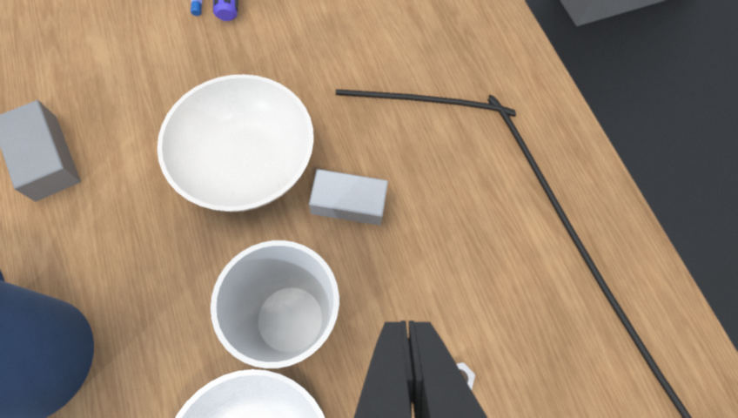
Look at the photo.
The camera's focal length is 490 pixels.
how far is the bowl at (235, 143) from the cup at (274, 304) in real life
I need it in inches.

approx. 5.5 in

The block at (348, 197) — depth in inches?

approx. 14.4 in

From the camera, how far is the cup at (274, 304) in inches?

approx. 14.0 in

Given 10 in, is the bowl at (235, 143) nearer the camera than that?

no

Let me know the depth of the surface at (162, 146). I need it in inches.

approx. 14.4 in

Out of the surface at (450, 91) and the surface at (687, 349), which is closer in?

the surface at (687, 349)

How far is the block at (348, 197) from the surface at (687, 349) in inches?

approx. 10.8 in

